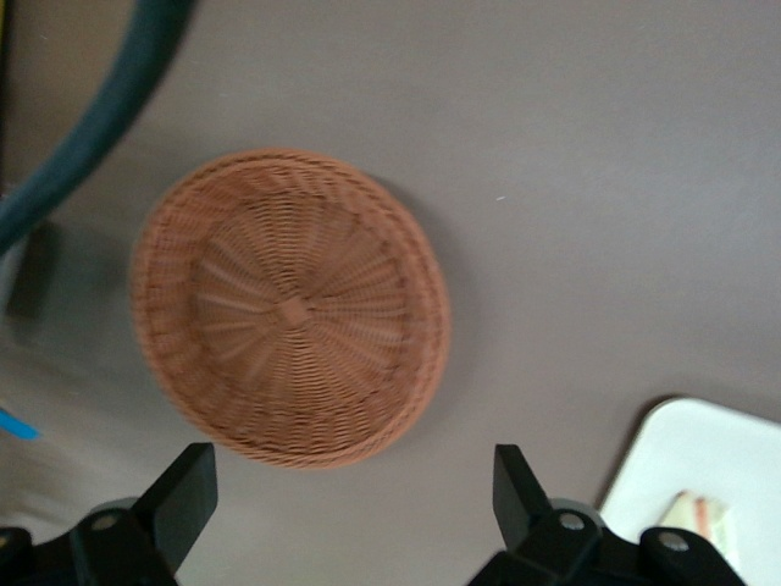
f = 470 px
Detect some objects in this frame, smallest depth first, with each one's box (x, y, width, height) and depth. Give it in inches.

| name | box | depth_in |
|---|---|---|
| white plastic tray | [602, 398, 179, 188] | 17.1 |
| brown wicker basket | [132, 149, 318, 319] | 17.9 |

